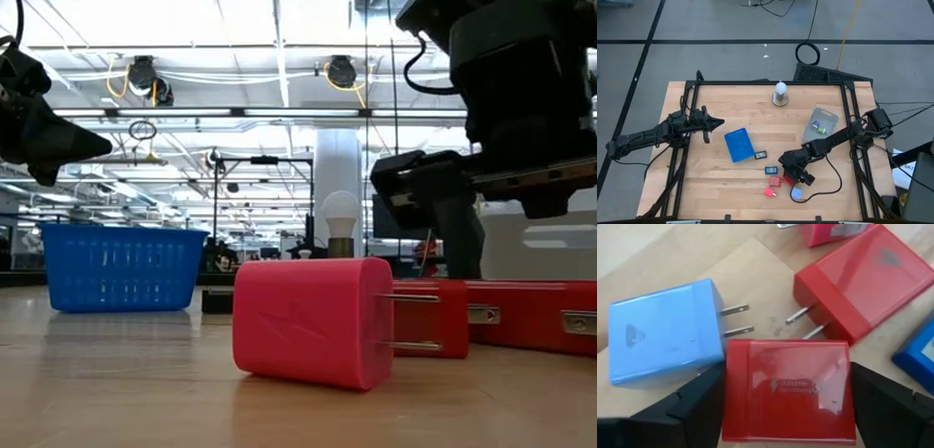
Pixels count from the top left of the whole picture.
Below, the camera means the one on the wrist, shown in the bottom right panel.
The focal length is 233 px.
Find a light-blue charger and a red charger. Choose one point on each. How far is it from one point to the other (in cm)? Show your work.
Light-blue charger: pixel (665, 331), depth ≈ 10.8 cm
Red charger: pixel (787, 390), depth ≈ 9.5 cm
Offset across the image ≈ 6.0 cm
Depth offset = 10.8 - 9.5 = 1.3 cm
Straight-line distance = √(offset across the image² + depth offset²) = √(6.0² + 1.3²) = 6.1 cm
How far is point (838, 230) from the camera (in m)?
0.136
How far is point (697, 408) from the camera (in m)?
0.068
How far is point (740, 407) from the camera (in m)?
0.094
